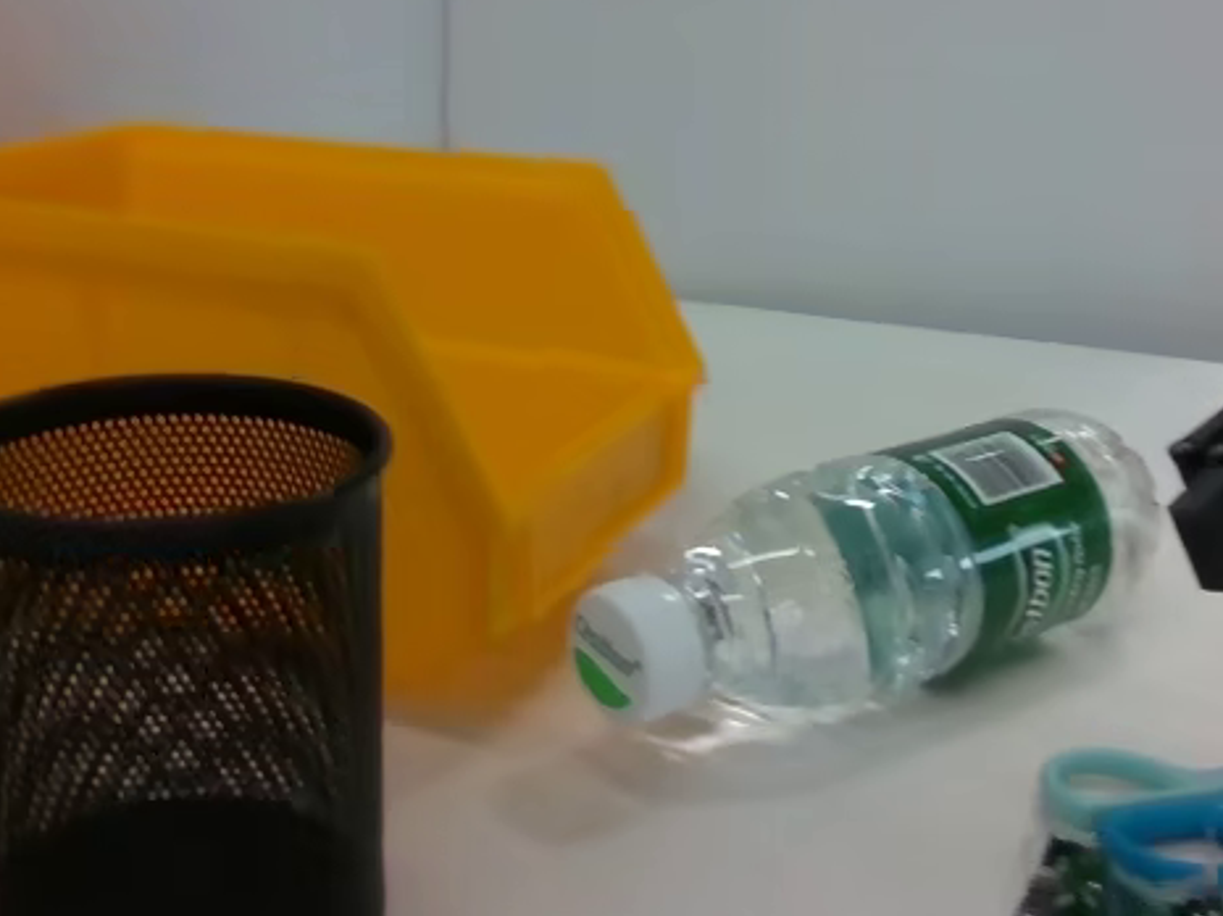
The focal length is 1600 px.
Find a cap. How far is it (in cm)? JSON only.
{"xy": [640, 654], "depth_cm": 36.0}
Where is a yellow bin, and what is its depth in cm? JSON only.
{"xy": [482, 298], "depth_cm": 50.4}
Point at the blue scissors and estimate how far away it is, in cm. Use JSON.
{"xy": [1166, 804], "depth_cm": 35.3}
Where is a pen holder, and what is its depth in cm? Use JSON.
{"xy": [156, 546], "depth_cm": 25.3}
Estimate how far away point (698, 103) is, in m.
0.815
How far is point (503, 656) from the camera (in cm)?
43.8
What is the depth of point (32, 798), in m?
0.269
